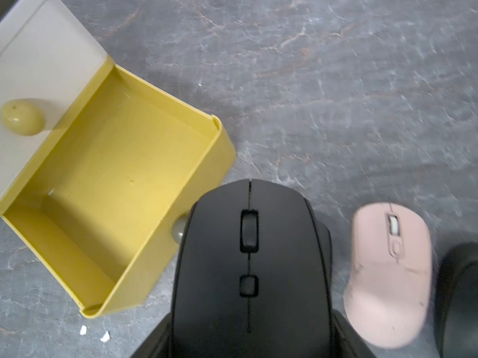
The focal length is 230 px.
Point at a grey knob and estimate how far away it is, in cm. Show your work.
Location: (174, 233)
Edge pixels: (175, 240), (181, 216)
Apparent span = √((181 − 175)² + (240 − 216)²) = 25 px
True span ≈ 2.4 cm
Distance = focal length × true span / apparent span = 230 × 2.4 / 25 = 22.1 cm
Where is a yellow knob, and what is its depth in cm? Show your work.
Location: (20, 115)
Edge pixels: (22, 99), (22, 135)
Apparent span = 135 − 99 = 36 px
True span ≈ 2.9 cm
Distance = focal length × true span / apparent span = 230 × 2.9 / 36 = 18.5 cm
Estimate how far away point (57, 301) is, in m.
0.27
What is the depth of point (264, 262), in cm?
7.8
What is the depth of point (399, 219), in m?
0.19
